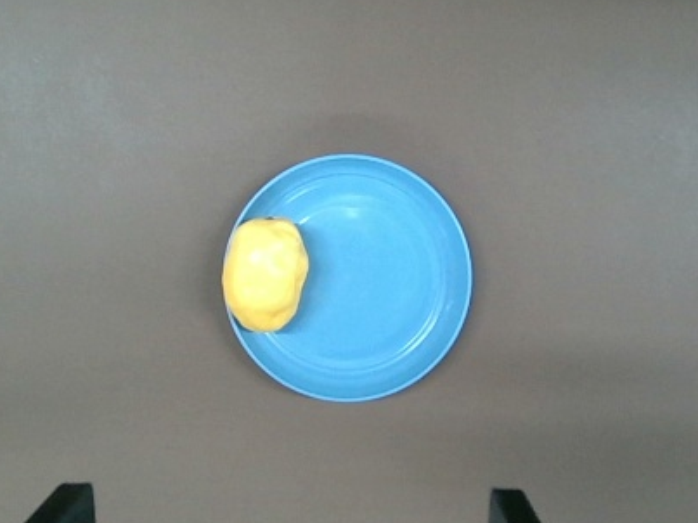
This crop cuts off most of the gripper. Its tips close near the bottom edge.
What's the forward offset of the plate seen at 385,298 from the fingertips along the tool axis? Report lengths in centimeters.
around 38.7 centimeters

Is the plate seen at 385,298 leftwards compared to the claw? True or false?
false

